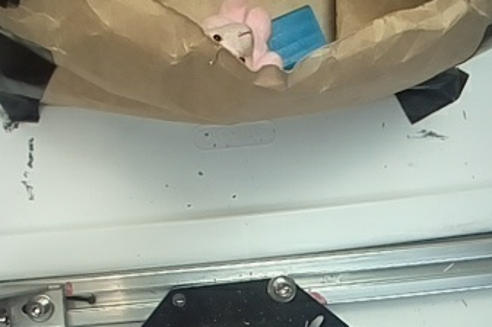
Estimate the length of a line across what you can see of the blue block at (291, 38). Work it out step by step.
Real size ≈ 3.1 cm
Edge pixels: (272, 49), (320, 24)
Size in pixels = √((320 − 272)² + (49 − 24)²) = 54 px
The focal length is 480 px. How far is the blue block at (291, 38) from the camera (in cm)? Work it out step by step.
Depth = focal length × real size / size in pixels = 480 × 3.1 / 54 = 27.6 cm
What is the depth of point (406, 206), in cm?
27.6
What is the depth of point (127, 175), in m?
0.276
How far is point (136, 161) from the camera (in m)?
0.276
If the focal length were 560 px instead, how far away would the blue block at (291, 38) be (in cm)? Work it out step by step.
Depth = focal length × real size / size in pixels = 560 × 3.1 / 54 = 32.1 cm
